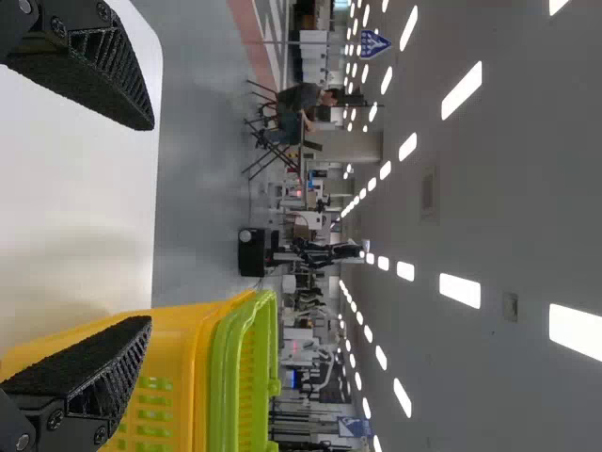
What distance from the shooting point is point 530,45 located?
121.05 inches

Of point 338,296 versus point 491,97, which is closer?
point 491,97

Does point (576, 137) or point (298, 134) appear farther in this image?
point (298, 134)

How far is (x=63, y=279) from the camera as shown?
404mm

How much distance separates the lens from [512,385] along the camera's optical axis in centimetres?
325.1

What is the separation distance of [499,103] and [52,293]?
406.7 centimetres

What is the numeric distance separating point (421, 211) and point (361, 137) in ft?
9.83

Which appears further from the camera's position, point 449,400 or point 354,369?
point 354,369

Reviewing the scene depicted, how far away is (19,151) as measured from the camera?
0.34m

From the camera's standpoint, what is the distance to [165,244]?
240.3 cm

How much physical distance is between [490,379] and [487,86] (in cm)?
299.4

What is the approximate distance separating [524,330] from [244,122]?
3.73 metres

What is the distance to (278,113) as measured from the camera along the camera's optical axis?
183.53 inches

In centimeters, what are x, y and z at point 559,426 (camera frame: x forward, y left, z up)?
(262.6, -185.8, -146.1)

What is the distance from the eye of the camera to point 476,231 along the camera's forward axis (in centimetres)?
404.0

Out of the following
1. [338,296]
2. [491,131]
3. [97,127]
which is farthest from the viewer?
[338,296]

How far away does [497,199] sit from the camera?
3.59 m

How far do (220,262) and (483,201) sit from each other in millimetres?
2812

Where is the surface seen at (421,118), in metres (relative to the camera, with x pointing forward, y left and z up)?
(6.013, -1.985, 1.703)

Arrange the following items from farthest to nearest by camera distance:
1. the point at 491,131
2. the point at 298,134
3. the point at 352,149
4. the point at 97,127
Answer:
the point at 352,149, the point at 298,134, the point at 491,131, the point at 97,127

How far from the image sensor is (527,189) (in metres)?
3.09

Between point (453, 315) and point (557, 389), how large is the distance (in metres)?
1.95

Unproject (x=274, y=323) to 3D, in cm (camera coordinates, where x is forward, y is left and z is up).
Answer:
(52.0, 3.7, -14.2)
